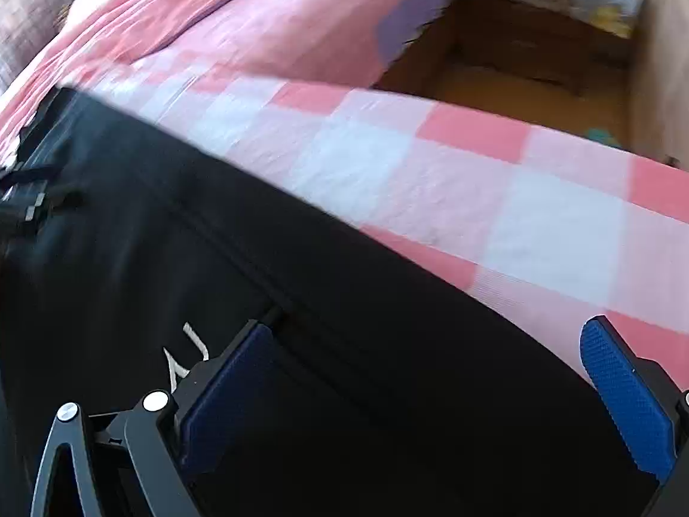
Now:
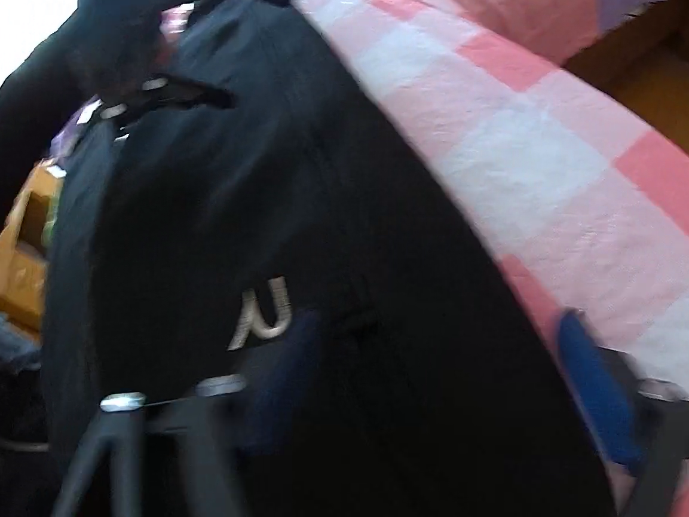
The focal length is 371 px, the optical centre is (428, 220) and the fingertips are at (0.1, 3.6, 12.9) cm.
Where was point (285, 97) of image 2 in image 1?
[140, 181]
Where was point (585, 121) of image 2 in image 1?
[385, 115]
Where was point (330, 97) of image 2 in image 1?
[180, 167]
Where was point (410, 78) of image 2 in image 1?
[240, 134]
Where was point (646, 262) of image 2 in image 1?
[468, 186]
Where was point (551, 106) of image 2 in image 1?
[355, 115]
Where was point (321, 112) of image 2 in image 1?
[177, 181]
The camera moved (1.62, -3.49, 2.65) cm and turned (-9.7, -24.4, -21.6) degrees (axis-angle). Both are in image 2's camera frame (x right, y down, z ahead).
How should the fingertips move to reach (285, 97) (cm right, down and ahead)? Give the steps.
In image 1: (140, 181)
Lens distortion: too large to triangulate
Estimated depth: about 20.5 cm
Right of the camera: about -8.7 cm
Down from the camera: about -7.5 cm
Offset = (right, down, depth) - fingertips = (-8.7, -7.5, 20.5) - (0.1, 3.6, 12.9) = (-8.8, -11.1, 7.6) cm
Between the fingers? no
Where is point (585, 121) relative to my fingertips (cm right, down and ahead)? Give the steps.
In image 1: (385, 115)
Lens distortion: too large to triangulate
Estimated depth: about 14.5 cm
Right of the camera: about 6.7 cm
Down from the camera: about -4.3 cm
Offset = (right, down, depth) - fingertips = (6.7, -4.3, 14.5) - (0.1, 3.6, 12.9) = (6.6, -7.9, 1.6) cm
Between the fingers? no
